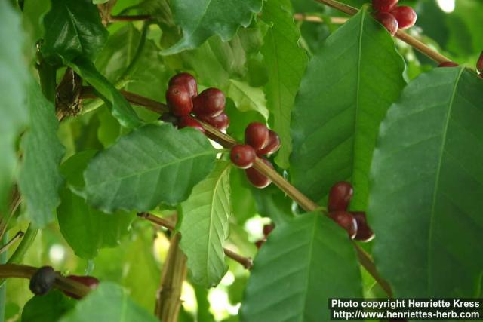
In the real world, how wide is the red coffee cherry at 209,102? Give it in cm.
Somewhere near 1.2 centimetres.

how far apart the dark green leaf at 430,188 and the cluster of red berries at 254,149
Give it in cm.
Best guess: 7.7 centimetres.

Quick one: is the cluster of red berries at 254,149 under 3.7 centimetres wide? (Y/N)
Y.

